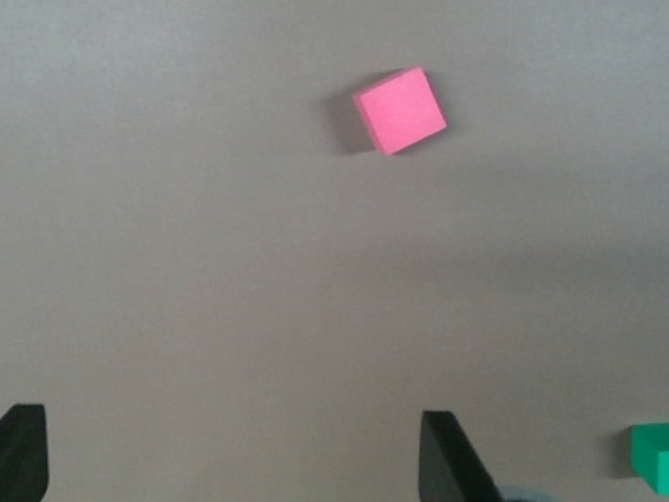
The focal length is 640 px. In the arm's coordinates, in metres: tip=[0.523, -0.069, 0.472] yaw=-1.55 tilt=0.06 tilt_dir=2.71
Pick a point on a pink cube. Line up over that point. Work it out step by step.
Pink cube: pixel (400, 110)
Where the gripper would land: (277, 198)
Offset right in the image ≈ 0.112 m
Offset up in the image ≈ 0.084 m
Image right, in the arm's axes = (cos(yaw), sin(yaw)) = (cos(-1.55), sin(-1.55)) = (0.021, -1.000)
Image up, in the arm's axes = (-sin(yaw), cos(yaw)) = (1.000, 0.021)
Move = offset right × image right + offset up × image up = 0.112 × (0.021, -1.000) + 0.084 × (1.000, 0.021) = (0.086, -0.110) m
Target = tip + move = (0.523, -0.069) + (0.086, -0.110) = (0.609, -0.179) m
Distance to move = √(0.086² + (-0.110)²) = 0.140 m
Lined up to begin with (within 0.02 m)? 0.140 ≥ 0.02, so no
